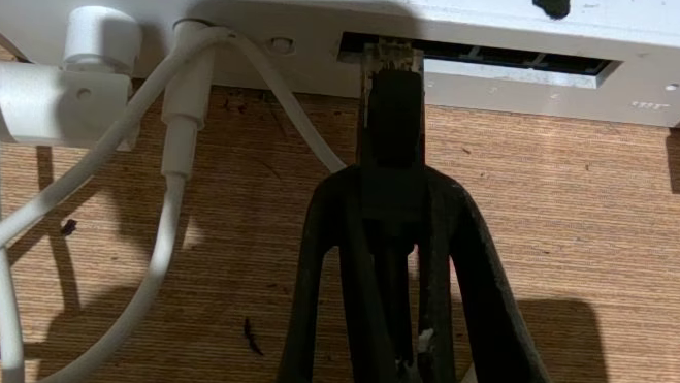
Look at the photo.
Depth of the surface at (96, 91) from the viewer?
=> 4.5 inches.
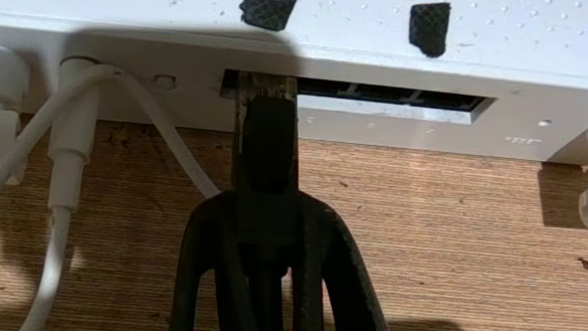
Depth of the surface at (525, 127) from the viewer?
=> 5.7 inches.
